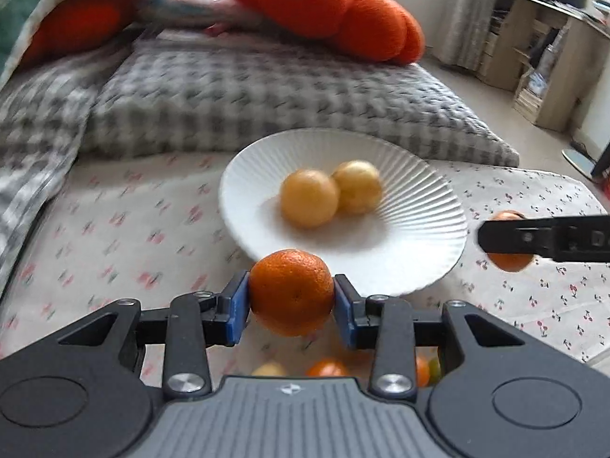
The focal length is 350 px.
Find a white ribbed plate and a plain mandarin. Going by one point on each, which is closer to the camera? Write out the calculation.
White ribbed plate: at (419, 254), depth ≈ 26.7 cm
Plain mandarin: at (292, 291), depth ≈ 13.2 cm
Depths: 13.2 < 26.7
Answer: plain mandarin
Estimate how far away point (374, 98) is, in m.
0.418
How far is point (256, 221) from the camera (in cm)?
27.5
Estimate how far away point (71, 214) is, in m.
0.291
